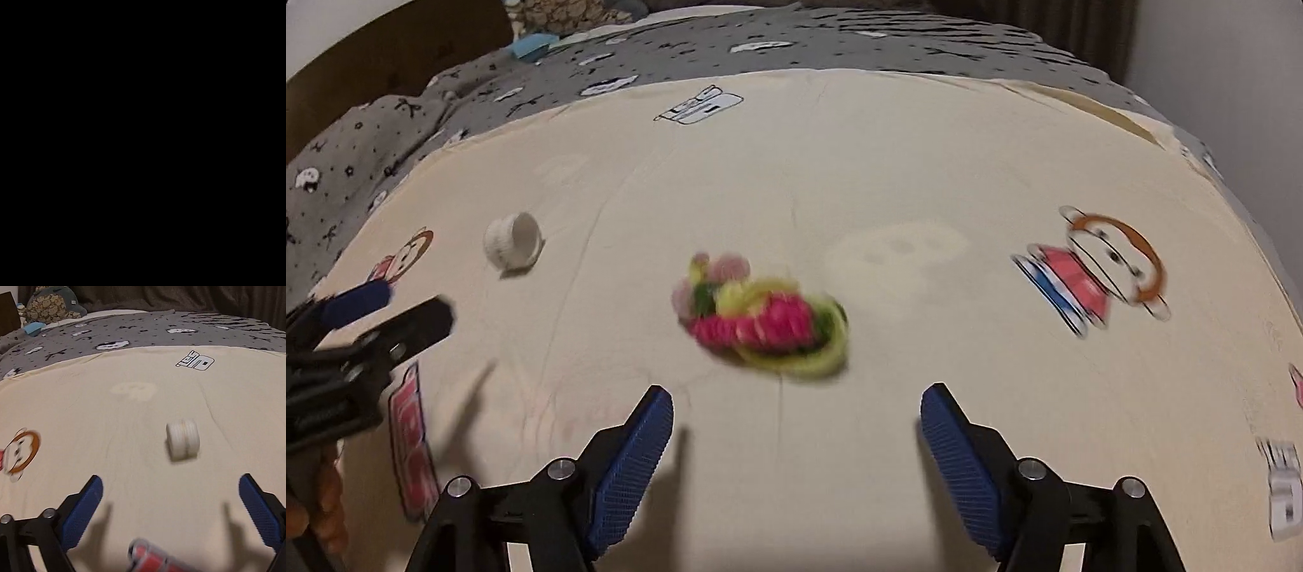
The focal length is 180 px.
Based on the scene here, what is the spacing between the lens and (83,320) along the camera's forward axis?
996 millimetres

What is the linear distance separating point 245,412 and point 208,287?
1311mm

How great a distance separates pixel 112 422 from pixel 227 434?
13.9 centimetres

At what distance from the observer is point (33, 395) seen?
304 millimetres

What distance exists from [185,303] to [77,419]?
1270 mm

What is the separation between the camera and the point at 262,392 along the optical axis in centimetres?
23.5

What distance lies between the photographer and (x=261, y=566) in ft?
0.27

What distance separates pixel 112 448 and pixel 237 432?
14.3cm

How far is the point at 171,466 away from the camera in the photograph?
0.17m

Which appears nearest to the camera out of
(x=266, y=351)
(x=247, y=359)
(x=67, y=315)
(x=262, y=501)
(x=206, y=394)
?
(x=262, y=501)

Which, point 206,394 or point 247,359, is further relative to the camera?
point 247,359

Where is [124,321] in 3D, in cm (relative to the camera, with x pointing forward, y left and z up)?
(68.5, 9.9, 47.7)

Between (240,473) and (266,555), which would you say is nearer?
(266,555)

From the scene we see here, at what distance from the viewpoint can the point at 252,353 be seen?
350 millimetres

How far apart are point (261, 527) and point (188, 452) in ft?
0.33

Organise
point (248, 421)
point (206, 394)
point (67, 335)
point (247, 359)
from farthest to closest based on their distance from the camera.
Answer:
point (67, 335), point (247, 359), point (206, 394), point (248, 421)

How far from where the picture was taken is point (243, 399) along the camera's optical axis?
22.6 cm

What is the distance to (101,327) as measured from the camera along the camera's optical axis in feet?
2.15

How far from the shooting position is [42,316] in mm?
1037

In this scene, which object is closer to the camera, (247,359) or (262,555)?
(262,555)

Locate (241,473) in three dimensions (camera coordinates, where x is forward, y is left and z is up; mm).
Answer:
(146, -93, -44)

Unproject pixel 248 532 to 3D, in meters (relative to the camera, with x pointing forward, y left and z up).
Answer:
(0.106, -0.081, -0.085)

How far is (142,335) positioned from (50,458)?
0.44 metres
